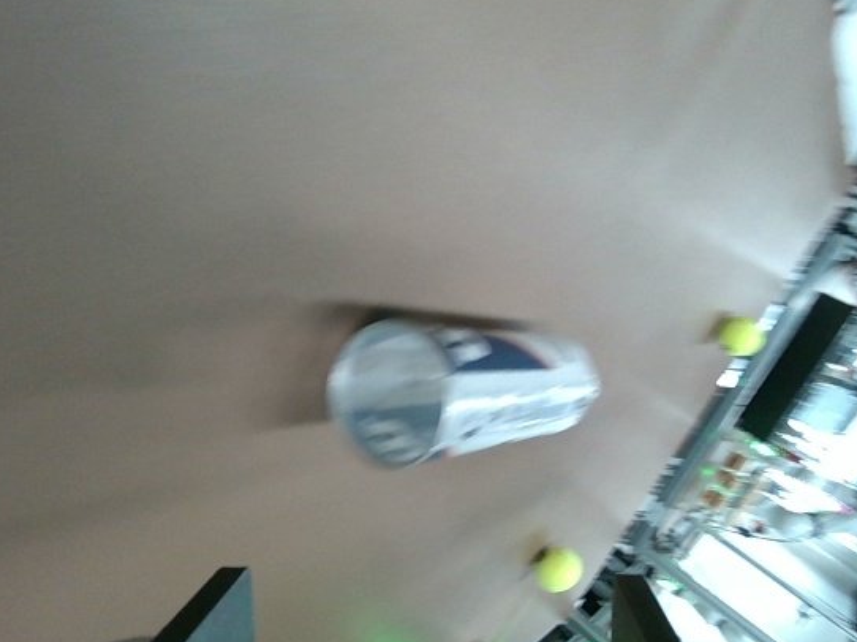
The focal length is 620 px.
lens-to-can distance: 11.9 inches.
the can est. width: 2.8 inches.
